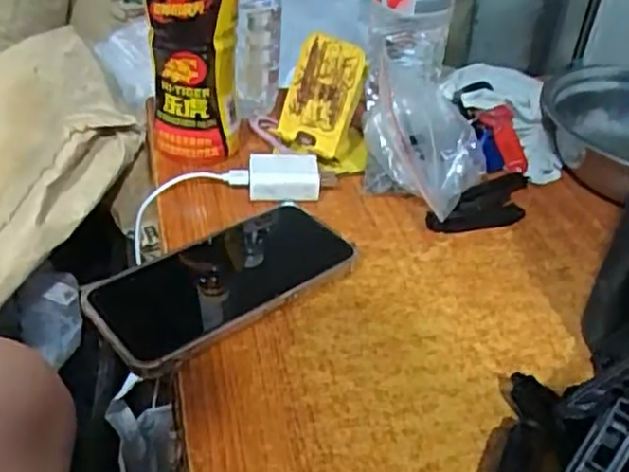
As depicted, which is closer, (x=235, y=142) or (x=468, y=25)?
(x=235, y=142)

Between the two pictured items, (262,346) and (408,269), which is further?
(408,269)

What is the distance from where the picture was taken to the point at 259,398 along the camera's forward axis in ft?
1.233

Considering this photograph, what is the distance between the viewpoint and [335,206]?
0.524 metres

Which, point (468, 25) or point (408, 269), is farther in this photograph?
point (468, 25)

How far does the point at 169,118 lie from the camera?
537mm

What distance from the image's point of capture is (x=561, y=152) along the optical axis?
0.574 metres

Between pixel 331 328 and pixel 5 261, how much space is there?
365mm

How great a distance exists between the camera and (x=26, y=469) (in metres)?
0.324

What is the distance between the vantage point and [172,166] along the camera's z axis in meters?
0.564

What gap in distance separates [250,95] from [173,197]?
0.154 metres

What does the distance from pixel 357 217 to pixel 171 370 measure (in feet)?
0.626

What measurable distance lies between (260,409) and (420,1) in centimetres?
36.5

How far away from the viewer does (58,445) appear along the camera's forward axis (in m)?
0.343

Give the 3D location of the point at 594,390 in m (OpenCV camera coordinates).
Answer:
(0.141, 0.078, 0.343)

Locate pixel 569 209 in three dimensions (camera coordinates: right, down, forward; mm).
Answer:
(206, -21, 550)

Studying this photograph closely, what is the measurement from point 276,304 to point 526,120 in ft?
0.983

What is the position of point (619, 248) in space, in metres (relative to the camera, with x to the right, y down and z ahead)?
(0.167, 0.007, 0.374)

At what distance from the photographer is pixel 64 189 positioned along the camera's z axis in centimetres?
65.8

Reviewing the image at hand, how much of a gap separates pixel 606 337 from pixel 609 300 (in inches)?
0.98

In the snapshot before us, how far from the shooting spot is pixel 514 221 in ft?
1.732

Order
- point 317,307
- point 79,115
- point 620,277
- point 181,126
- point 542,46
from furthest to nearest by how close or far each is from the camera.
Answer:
point 542,46 → point 79,115 → point 181,126 → point 317,307 → point 620,277

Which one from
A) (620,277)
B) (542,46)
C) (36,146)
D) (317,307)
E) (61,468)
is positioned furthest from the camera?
(542,46)
